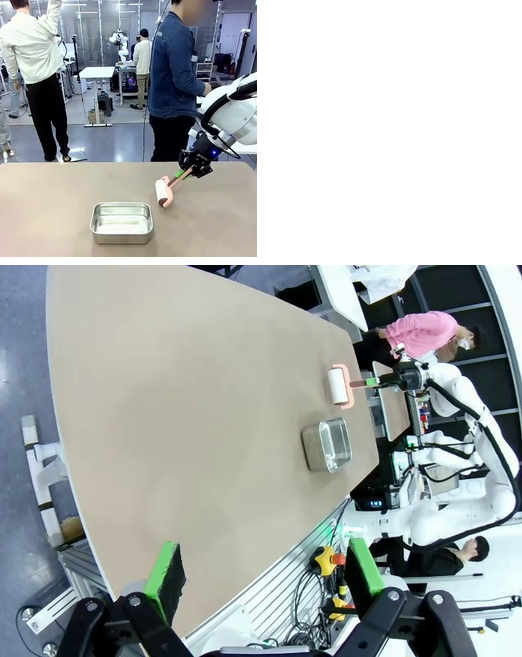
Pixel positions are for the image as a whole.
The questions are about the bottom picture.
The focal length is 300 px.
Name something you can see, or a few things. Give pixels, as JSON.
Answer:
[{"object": "pan", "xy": [326, 446]}]

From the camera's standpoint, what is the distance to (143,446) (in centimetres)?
37.0

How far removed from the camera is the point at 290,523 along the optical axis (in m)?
0.616

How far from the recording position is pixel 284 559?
0.836 m

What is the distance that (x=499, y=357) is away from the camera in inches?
113.78

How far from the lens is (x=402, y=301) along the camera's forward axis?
337.1 cm

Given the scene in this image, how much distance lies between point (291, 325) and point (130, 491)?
629 mm

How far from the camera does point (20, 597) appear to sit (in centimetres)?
79.5

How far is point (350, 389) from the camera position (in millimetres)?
847

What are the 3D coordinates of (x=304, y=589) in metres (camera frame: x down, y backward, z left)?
(0.401, -0.901, -0.143)

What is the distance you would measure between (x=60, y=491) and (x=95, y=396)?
968mm

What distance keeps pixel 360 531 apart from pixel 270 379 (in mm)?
769

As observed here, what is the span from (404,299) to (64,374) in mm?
4394

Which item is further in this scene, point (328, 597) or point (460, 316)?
point (460, 316)

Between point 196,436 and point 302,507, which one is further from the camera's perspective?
point 302,507

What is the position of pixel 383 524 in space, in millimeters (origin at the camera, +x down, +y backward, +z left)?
(229, -1073, -475)

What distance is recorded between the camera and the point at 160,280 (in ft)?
1.348

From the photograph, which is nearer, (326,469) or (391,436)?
(326,469)
